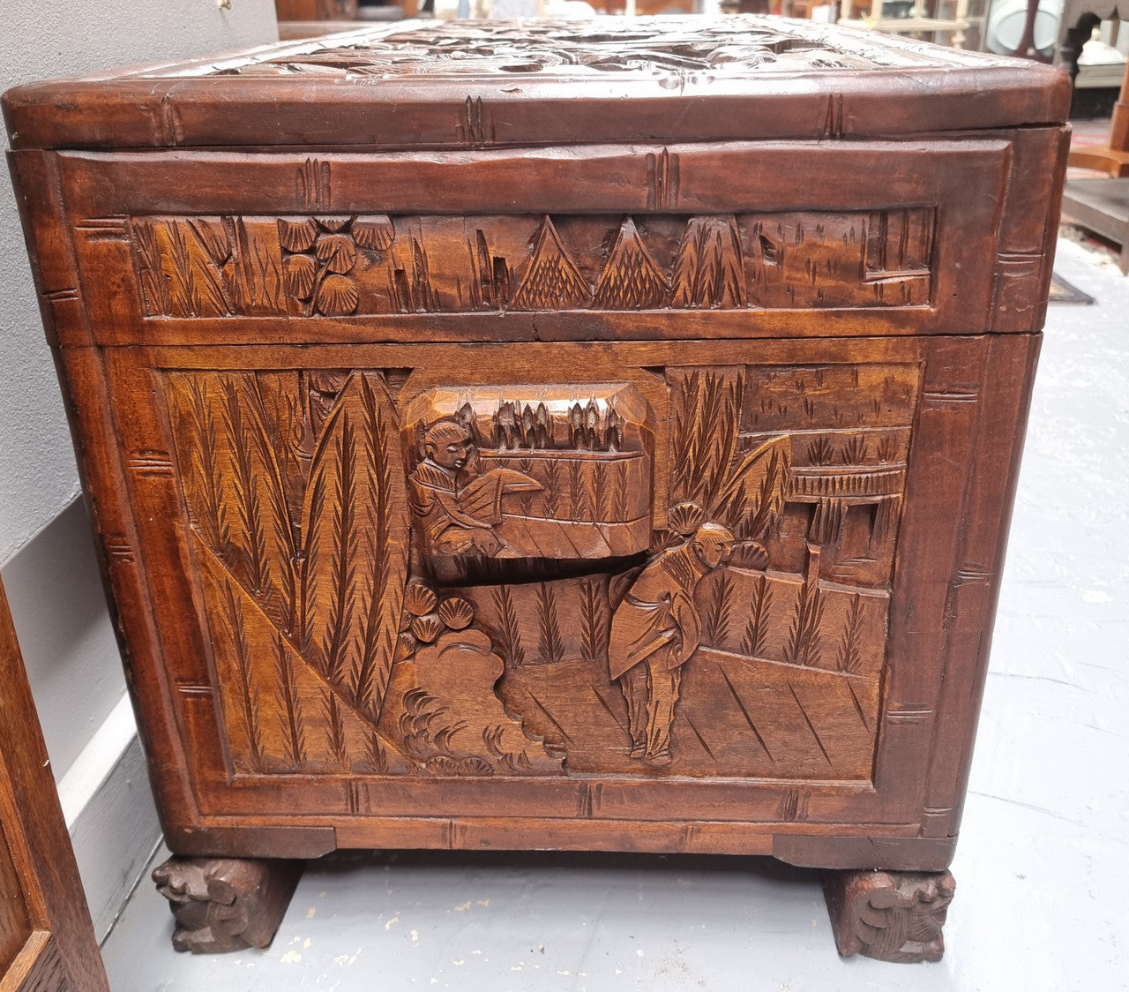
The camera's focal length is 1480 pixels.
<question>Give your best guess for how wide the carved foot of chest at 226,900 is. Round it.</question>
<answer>about 7 cm</answer>
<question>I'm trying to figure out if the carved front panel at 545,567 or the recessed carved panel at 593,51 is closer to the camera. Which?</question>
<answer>the carved front panel</answer>
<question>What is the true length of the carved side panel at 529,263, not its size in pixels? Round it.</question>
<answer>about 39 cm</answer>
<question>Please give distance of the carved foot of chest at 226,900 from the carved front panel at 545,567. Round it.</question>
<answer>about 27 cm</answer>
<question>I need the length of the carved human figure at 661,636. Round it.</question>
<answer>about 13 cm</answer>
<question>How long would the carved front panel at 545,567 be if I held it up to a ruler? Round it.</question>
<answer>about 37 cm</answer>
